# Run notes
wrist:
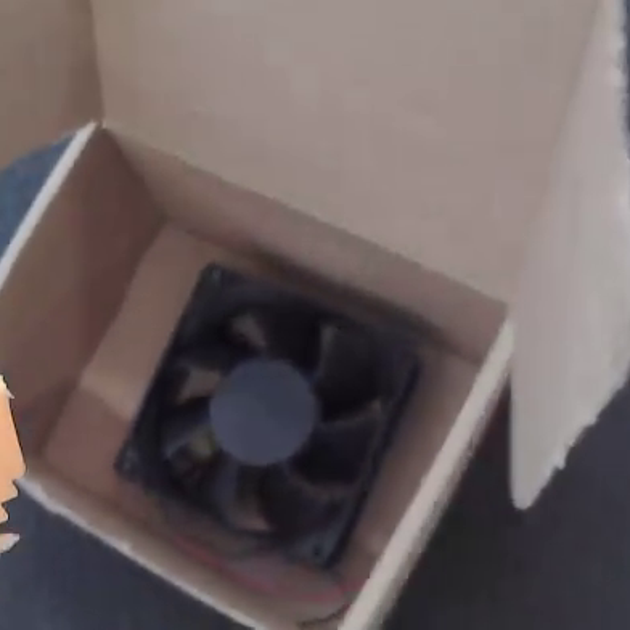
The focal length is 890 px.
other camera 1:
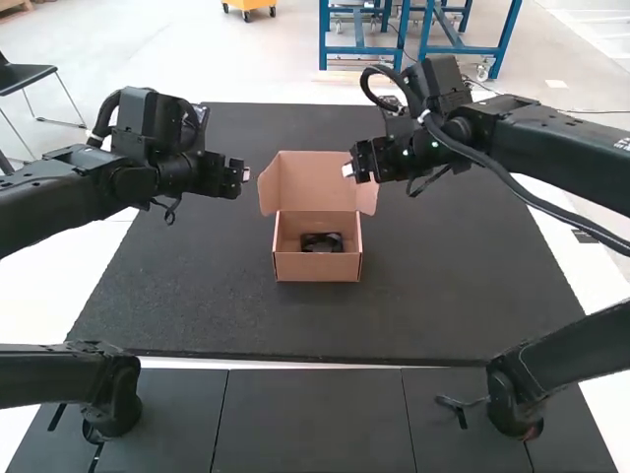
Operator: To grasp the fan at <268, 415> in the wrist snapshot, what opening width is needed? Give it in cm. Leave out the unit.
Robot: 9.2
